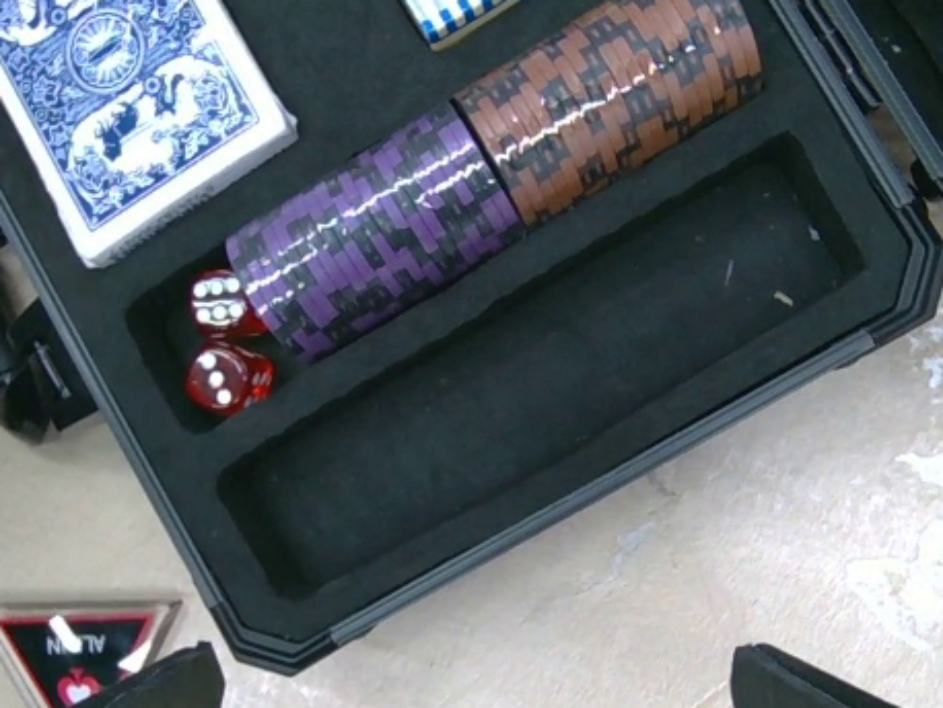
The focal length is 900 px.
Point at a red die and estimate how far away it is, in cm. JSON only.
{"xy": [227, 373], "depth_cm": 24.2}
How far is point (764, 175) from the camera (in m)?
0.240
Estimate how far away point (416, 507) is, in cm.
25.4
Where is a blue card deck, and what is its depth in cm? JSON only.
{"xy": [93, 19], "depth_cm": 23.5}
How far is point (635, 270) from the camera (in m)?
0.246
